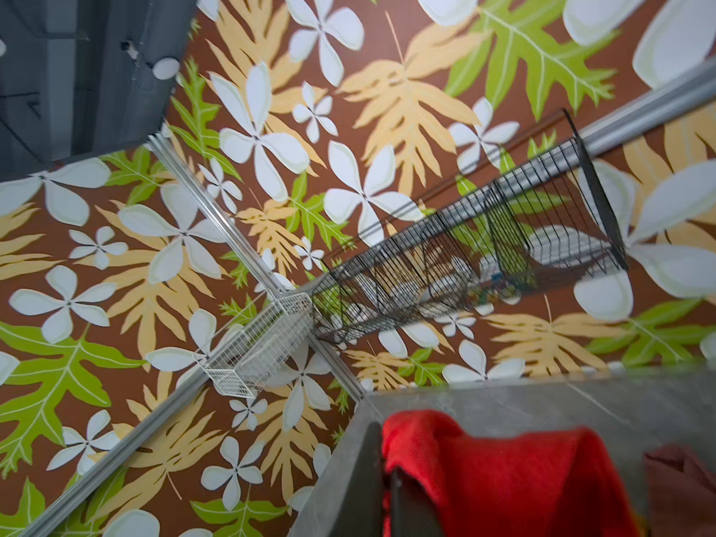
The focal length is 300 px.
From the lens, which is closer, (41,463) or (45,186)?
(41,463)

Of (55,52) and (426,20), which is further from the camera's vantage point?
(55,52)

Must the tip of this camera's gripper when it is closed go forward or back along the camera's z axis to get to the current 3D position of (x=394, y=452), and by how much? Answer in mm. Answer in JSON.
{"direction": "back", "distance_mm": 18}

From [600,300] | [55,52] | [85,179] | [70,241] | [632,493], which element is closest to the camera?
[632,493]

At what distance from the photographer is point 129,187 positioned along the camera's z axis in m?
0.82

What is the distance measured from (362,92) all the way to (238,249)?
607 mm

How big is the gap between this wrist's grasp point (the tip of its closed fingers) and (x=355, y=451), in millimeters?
830

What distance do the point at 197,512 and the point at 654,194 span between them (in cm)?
102.2

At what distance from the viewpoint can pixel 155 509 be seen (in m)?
0.67

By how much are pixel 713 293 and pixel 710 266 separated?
43mm

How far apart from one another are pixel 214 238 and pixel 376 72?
65.8 centimetres

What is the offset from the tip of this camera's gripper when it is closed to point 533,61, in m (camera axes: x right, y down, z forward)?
(0.220, -0.300, 0.277)

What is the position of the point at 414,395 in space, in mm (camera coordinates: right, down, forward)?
(158, 329, 824)

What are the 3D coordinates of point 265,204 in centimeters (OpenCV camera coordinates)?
(-23.4, -15.5, 80.1)

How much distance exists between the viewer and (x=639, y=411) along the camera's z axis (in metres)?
0.44

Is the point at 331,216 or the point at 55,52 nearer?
the point at 331,216

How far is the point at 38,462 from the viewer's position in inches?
23.24

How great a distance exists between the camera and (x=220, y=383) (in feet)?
2.55

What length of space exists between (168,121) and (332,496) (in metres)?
0.97

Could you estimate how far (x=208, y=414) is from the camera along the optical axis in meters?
0.78

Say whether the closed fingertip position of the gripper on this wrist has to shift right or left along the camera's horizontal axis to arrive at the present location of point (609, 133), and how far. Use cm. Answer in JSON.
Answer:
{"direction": "right", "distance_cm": 30.6}

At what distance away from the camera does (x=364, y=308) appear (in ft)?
2.68

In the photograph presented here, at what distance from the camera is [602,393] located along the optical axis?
1.628ft

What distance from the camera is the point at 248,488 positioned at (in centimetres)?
78.3

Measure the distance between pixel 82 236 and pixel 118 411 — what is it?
0.37 m

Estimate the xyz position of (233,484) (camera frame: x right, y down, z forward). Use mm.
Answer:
(-299, 493, 765)

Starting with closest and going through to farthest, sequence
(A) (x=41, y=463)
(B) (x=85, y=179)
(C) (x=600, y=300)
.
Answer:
(C) (x=600, y=300), (A) (x=41, y=463), (B) (x=85, y=179)
